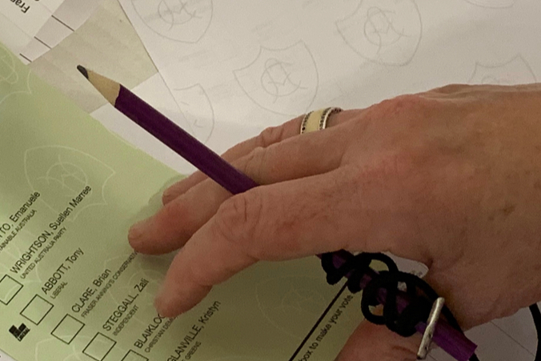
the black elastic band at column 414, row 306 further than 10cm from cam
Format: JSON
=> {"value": true}
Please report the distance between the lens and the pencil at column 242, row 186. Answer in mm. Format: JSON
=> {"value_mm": 340}
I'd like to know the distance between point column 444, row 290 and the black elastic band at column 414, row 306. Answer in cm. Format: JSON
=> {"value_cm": 1.3}
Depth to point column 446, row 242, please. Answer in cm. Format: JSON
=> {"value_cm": 31.9}
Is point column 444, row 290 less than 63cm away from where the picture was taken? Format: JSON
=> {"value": true}
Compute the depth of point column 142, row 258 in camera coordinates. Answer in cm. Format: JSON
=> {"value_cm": 36.4}
